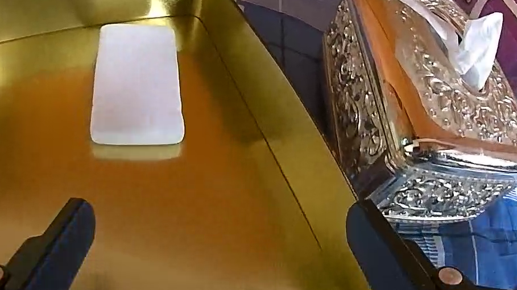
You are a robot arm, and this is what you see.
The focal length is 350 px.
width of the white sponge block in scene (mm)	56
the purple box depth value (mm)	211
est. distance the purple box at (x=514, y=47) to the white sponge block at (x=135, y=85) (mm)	301
